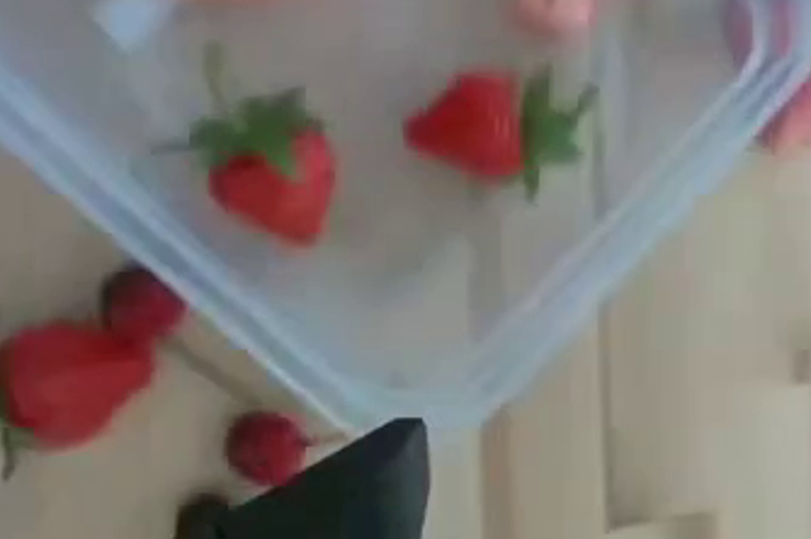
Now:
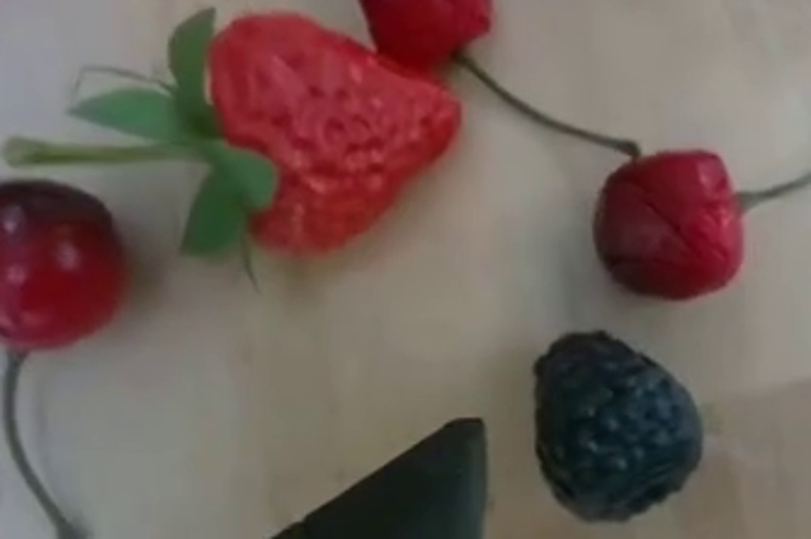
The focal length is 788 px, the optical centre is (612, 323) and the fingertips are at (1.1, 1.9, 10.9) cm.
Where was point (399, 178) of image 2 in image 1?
[114, 403]
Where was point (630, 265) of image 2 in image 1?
[239, 467]
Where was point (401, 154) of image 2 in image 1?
[114, 394]
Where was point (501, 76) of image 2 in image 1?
[189, 342]
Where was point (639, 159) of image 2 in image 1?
[255, 411]
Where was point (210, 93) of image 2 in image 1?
out of view
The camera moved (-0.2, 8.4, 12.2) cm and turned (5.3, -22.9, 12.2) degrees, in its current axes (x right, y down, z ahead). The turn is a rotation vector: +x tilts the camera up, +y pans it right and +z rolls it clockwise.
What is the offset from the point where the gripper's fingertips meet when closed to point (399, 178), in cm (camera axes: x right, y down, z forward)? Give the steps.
In image 1: (114, 403)
Lens distortion: small
Corrected for the turn = (114, 403) rotated by (-5.3, 22.9, -12.2) degrees = (506, 522)
Parallax in y = 522 − 178 = 344 px
Pixels from centre = 522 − 323 = 199 px
Depth = (focal length × move down − pixels from centre × move ahead) ÷ parallax = (788 × 8.4 − 199 × 12.2) ÷ 344 = (6619.2 − 2427.8) ÷ 344 = 4191.4 ÷ 344 = 12.2 cm
Right of the camera = (x − centre x) × depth ÷ focal length = (399 − 612) × 12.2 ÷ 788 = -3.3 cm
Down from the camera = (y − centre y) × depth ÷ focal length = (178 − 323) × 12.2 ÷ 788 = -2.2 cm
From the fingertips = (right, down, depth) − fingertips = (-3.3, -2.2, 12.2) − (1.1, 1.9, 10.9) = (-4.4, -4.1, 1.3) cm
Between the fingers? no
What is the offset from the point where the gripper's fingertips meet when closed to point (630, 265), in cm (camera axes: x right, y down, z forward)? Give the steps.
In image 1: (239, 467)
Lens distortion: small
Corrected for the turn = (239, 467) rotated by (-5.3, 22.9, -12.2) degrees = (615, 567)
Parallax in y = 567 − 265 = 302 px
Pixels from centre = 567 − 323 = 244 px
Depth = (focal length × move down − pixels from centre × move ahead) ÷ parallax = (788 × 8.4 − 244 × 12.2) ÷ 302 = (6619.2 − 2976.8) ÷ 302 = 3642.4 ÷ 302 = 12.1 cm
Right of the camera = (x − centre x) × depth ÷ focal length = (630 − 612) × 12.1 ÷ 788 = 0.3 cm
Down from the camera = (y − centre y) × depth ÷ focal length = (265 − 323) × 12.1 ÷ 788 = -0.9 cm
From the fingertips = (right, down, depth) − fingertips = (0.3, -0.9, 12.1) − (1.1, 1.9, 10.9) = (-0.8, -2.8, 1.2) cm
Between the fingers? no
